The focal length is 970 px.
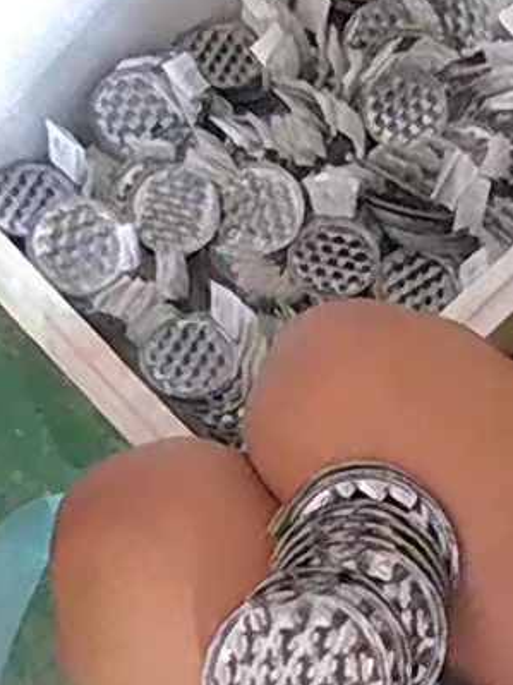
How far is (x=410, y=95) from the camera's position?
2.902 ft

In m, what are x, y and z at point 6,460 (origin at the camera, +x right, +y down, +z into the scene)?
(-0.218, 0.106, 0.888)

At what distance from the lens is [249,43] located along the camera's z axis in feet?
2.873

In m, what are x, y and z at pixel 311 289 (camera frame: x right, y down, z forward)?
(0.048, -0.044, 0.818)

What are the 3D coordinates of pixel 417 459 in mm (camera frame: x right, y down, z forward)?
(72, 52, 423)

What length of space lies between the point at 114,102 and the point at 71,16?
3.52 inches

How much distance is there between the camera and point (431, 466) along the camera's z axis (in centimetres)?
42.2

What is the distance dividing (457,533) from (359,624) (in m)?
0.058

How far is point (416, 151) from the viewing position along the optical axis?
875 millimetres

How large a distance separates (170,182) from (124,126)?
6.8 centimetres

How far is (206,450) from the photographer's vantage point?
0.486 m

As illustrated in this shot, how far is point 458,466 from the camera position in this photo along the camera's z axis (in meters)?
0.422

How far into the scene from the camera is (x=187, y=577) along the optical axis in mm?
431

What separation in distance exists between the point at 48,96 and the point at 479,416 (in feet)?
1.716

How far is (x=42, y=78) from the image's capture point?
796mm

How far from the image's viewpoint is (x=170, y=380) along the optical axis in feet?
2.578

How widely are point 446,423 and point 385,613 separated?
0.088m
